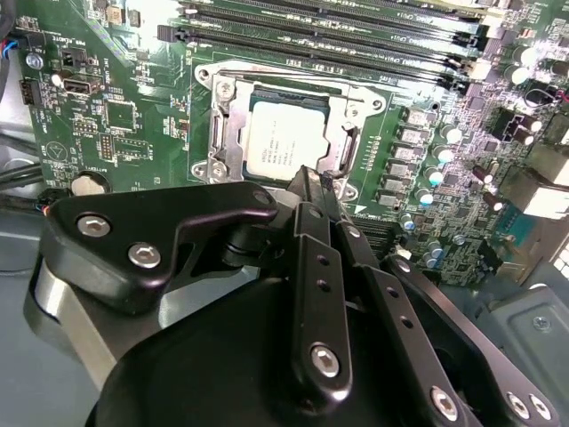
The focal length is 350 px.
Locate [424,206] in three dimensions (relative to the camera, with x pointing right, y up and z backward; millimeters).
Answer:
(90, 3, -224)

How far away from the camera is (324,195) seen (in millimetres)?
141

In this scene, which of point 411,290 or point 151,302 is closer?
point 151,302

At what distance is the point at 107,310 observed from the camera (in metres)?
0.07

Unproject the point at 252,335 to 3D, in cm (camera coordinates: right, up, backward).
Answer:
(-0.6, -2.5, -7.0)

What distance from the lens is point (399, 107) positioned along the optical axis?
192mm

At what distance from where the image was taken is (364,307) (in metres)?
0.09

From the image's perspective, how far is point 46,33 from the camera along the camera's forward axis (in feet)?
0.57

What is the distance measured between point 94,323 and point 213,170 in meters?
0.15

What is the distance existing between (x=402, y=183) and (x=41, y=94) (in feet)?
0.70

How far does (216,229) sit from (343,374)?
0.173 ft

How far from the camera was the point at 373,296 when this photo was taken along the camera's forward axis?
0.09 meters

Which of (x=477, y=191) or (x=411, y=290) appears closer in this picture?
(x=411, y=290)

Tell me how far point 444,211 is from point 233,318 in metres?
0.19

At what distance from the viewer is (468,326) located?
9.9 cm

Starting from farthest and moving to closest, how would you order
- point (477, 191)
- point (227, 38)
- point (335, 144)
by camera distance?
1. point (477, 191)
2. point (335, 144)
3. point (227, 38)

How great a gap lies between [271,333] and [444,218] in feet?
0.62

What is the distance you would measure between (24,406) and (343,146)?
19.1 centimetres

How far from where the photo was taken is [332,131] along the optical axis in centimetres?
19.1

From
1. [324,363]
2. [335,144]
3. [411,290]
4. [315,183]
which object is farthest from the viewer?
[335,144]

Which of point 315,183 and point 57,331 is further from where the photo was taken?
point 315,183

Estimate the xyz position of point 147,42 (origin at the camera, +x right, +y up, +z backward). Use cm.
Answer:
(-6.9, 8.5, -17.6)

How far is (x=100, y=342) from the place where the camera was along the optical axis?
0.208ft
